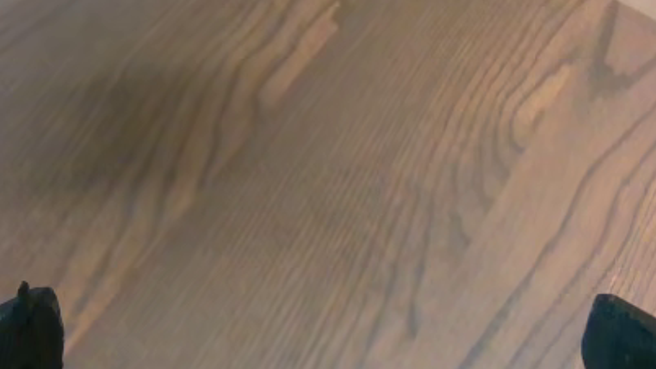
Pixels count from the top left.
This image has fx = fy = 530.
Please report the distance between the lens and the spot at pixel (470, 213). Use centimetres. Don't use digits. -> Forty centimetres.
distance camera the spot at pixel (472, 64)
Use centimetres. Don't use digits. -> Forty-four centimetres.
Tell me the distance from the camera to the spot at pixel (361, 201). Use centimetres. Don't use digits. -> Thirty-nine centimetres.
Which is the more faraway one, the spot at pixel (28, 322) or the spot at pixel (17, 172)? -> The spot at pixel (17, 172).
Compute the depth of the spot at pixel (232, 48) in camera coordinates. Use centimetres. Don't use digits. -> Forty-three centimetres.
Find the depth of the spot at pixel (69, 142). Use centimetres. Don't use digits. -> Forty centimetres.
